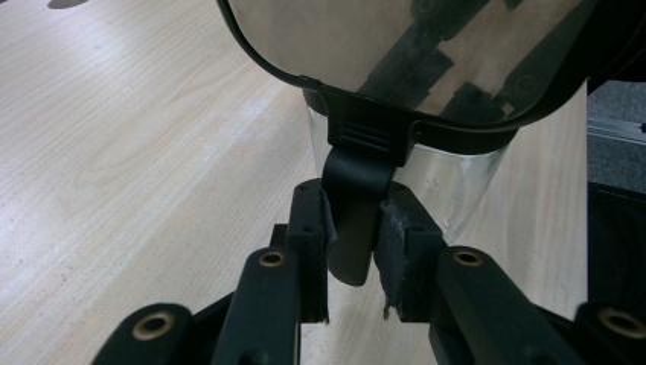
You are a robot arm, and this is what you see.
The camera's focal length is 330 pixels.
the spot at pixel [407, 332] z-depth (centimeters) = 13.3
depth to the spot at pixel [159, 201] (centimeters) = 18.0
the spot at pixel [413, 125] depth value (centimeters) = 7.1
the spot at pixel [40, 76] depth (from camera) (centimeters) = 26.8
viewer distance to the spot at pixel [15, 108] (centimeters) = 24.2
